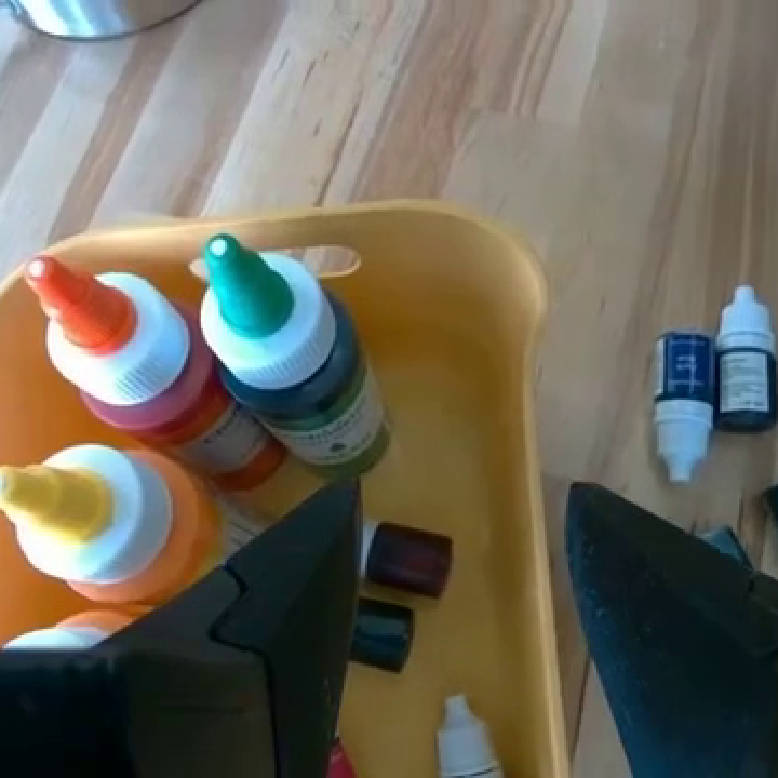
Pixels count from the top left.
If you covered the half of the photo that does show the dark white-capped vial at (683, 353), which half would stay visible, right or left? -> left
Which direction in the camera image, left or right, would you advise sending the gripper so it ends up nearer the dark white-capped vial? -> right
